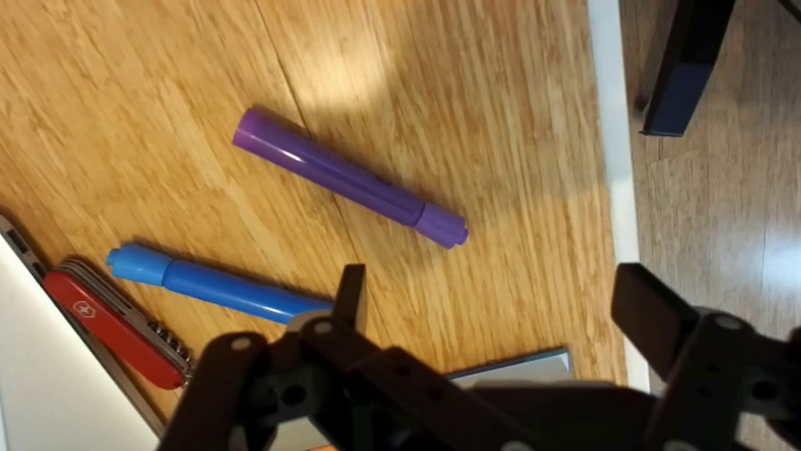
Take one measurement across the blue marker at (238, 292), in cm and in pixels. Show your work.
Physical size: about 10.6 cm
Edges: (107, 255), (310, 313)
Size in the image = sqrt((310 - 107)^2 + (313 - 255)^2) = 211 px
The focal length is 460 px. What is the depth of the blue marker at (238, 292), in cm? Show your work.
Distance = focal length * physical size / size in the image = 460 * 10.6 / 211 = 23.1 cm
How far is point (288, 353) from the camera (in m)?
0.113
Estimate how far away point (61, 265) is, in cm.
23.4
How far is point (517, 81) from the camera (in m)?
0.221
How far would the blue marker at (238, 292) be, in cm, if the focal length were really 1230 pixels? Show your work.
Distance = focal length * physical size / size in the image = 1230 * 10.6 / 211 = 61.8 cm
